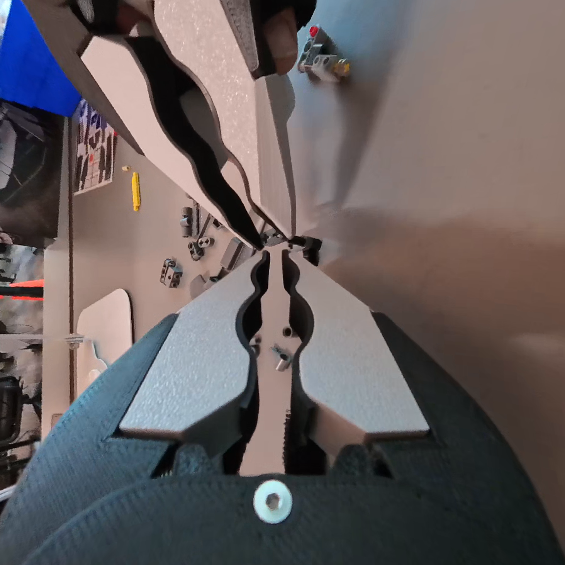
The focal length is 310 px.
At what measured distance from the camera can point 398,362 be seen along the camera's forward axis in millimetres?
79

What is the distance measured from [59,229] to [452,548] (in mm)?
655

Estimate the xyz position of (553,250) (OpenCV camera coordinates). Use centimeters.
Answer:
(9.4, -1.1, 11.1)

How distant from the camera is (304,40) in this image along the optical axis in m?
0.195

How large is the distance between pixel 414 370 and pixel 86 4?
0.158m

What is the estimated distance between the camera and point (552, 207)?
112mm

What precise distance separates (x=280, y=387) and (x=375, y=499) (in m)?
0.140

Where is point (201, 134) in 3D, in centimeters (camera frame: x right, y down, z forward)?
(-3.8, -6.9, 14.4)

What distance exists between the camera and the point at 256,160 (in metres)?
0.117

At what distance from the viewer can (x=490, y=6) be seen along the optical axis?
0.424 feet

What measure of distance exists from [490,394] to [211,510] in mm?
115

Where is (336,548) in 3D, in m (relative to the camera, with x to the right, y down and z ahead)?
(0.008, 0.038, 0.044)

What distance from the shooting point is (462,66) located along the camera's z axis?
0.134 m

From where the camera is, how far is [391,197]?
0.150 m

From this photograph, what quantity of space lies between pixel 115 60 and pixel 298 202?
107mm

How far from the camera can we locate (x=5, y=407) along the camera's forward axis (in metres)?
2.460

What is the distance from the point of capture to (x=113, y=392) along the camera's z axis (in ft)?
0.229
